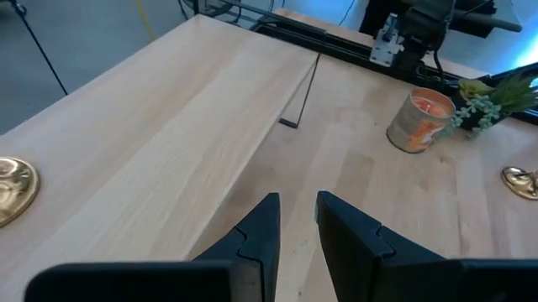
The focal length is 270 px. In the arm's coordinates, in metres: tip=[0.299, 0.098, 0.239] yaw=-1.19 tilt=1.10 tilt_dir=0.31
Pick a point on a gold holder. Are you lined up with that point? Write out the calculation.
Gold holder: pixel (19, 176)
Where the gripper would land if lowered vertically: (266, 283)
Error right in the image: about -0.190 m
Error up in the image: about 0.064 m
Image right, in the arm's axes = (cos(yaw), sin(yaw)) = (cos(-1.19), sin(-1.19)) = (0.372, -0.928)
Image up, in the arm's axes = (-sin(yaw), cos(yaw)) = (0.928, 0.372)
Move = error right * image right + error up * image up = -0.190 * (0.372, -0.928) + 0.064 * (0.928, 0.372) = (-0.011, 0.200) m
Target = tip + move = (0.299, 0.098) + (-0.011, 0.200) = (0.288, 0.298) m
Length of the move = sqrt((-0.011)^2 + 0.200^2) = 0.200 m
Lined up (within 0.02 m)? 0.200 >= 0.02, so no
